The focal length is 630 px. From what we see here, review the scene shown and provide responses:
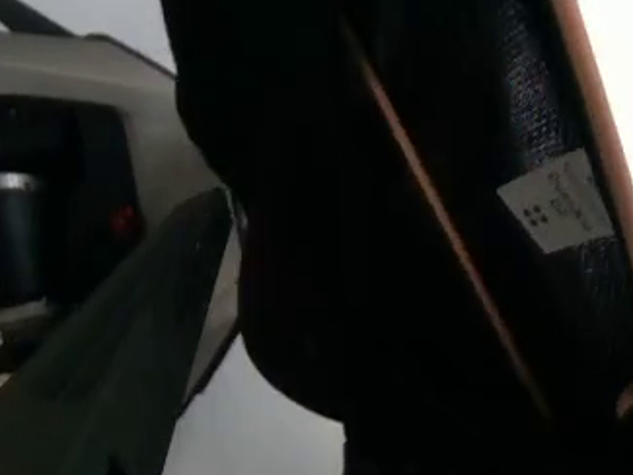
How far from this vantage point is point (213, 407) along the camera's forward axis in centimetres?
96.5

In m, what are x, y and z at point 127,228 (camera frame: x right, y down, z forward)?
(-0.211, -0.011, 0.762)

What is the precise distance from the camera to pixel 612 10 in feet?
3.51

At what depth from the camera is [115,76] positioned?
0.77 meters

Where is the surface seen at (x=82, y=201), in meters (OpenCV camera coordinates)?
(-0.263, -0.042, 0.772)

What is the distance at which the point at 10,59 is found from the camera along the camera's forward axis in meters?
0.76

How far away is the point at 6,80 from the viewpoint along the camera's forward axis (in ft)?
2.49

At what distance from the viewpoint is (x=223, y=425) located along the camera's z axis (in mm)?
963

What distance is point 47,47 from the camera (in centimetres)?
77.1

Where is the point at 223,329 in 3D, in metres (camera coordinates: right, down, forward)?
(-0.105, 0.107, 0.766)

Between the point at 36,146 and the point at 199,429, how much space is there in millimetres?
448

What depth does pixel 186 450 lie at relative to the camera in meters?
0.96

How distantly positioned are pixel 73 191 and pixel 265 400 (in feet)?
1.35

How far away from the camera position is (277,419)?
38.23 inches

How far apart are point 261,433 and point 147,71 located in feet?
1.76
